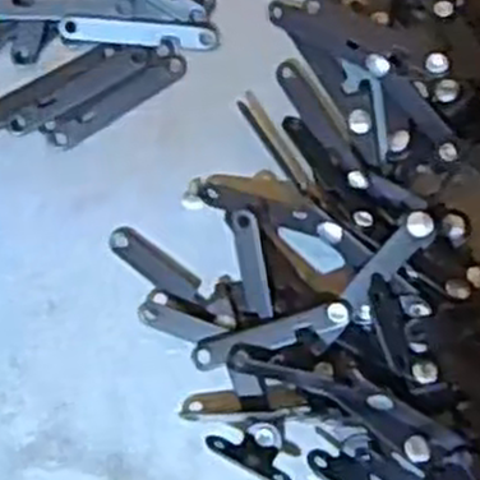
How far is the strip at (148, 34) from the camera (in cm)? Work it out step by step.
Endpoints: (58, 29), (218, 38)
Actual size ≈ 5.4 cm
Size in the image = √((218 − 58)² + (38 − 29)²) = 160 px
Focal length ≈ 1010 px
Depth = focal length × actual size / size in the image = 1010 × 5.4 / 160 = 34.1 cm
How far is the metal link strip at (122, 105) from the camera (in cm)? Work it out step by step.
Endpoints: (52, 144), (180, 56)
Actual size ≈ 5.2 cm
Size in the image = √((180 − 52)² + (144 − 56)²) = 155 px
Depth = focal length × actual size / size in the image = 1010 × 5.2 / 155 = 33.9 cm
